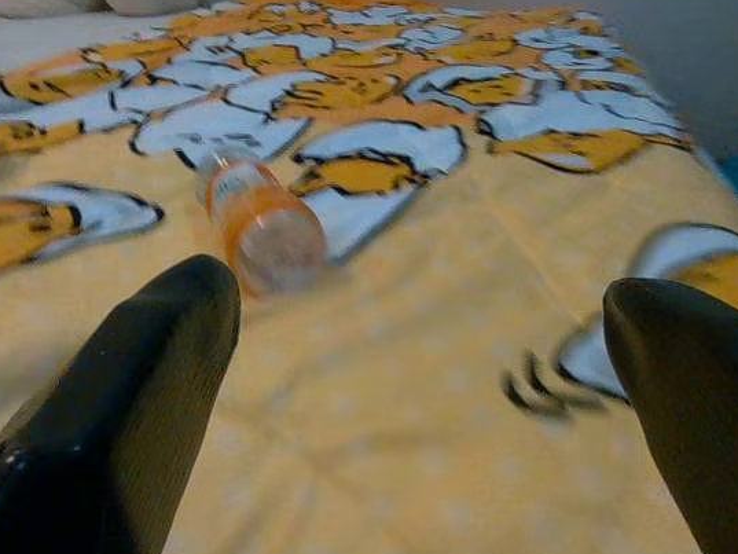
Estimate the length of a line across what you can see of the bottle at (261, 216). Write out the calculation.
Actual span ~ 4.9 cm
Edges: (223, 235), (300, 199)
Span in pixels = sqrt((300 - 223)**2 + (235 - 199)**2) = 85 px
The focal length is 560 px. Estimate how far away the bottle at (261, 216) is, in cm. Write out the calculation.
Distance = focal length * actual span / span in pixels = 560 * 4.9 / 85 = 32.3 cm
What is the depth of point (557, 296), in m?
0.313
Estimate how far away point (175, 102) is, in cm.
65.4
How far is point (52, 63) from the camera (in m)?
0.837
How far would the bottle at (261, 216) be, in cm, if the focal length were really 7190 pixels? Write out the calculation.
Distance = focal length * actual span / span in pixels = 7190 * 4.9 / 85 = 414.5 cm
